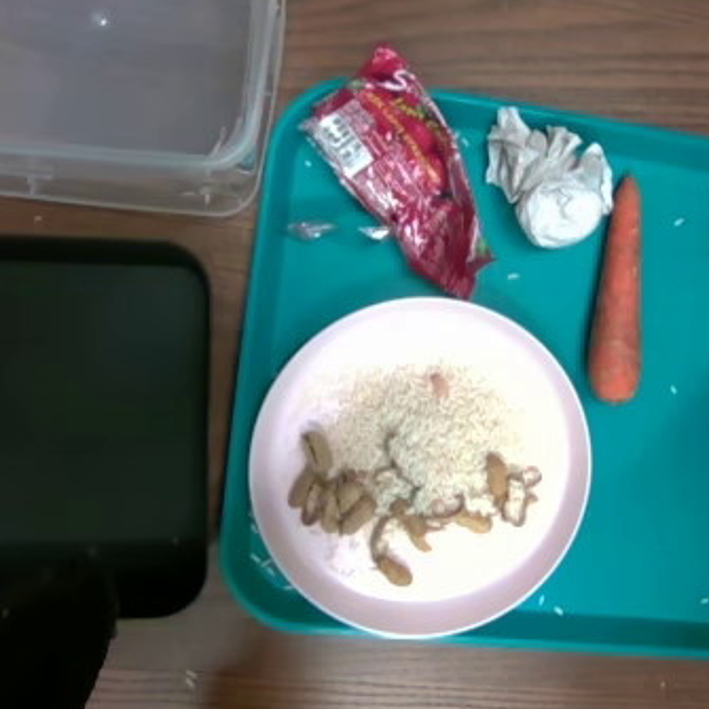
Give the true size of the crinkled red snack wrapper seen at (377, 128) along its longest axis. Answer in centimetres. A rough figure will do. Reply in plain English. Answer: The longest visible dimension of the crinkled red snack wrapper seen at (377, 128) is 12 centimetres.
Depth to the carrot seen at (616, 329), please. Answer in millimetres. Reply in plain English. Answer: The carrot seen at (616, 329) appears at a camera distance of 382 millimetres.
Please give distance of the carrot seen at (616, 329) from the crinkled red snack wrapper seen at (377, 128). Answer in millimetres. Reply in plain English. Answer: The straight-line distance between the carrot seen at (616, 329) and the crinkled red snack wrapper seen at (377, 128) is 170 millimetres.
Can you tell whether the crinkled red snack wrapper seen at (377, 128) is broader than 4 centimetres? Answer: Yes
